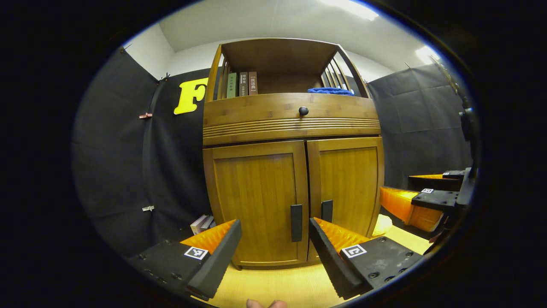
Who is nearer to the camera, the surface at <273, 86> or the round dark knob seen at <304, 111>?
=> The round dark knob seen at <304, 111>.
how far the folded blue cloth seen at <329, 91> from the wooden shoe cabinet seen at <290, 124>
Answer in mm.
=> ~261 millimetres.
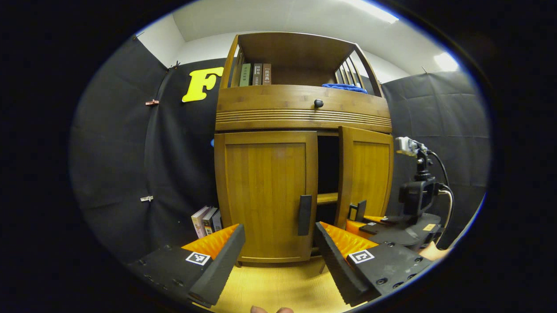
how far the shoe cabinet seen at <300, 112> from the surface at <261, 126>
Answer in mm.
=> ~114 millimetres.
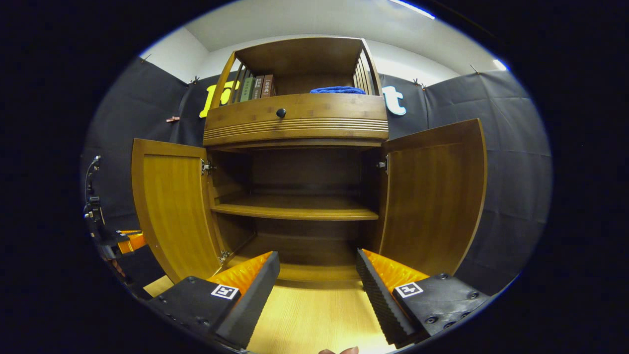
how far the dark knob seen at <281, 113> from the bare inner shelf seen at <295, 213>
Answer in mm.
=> ~317 millimetres.
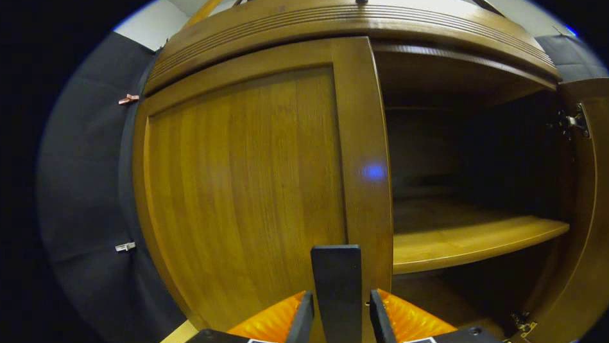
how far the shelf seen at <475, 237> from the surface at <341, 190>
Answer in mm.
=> ~167 millimetres.
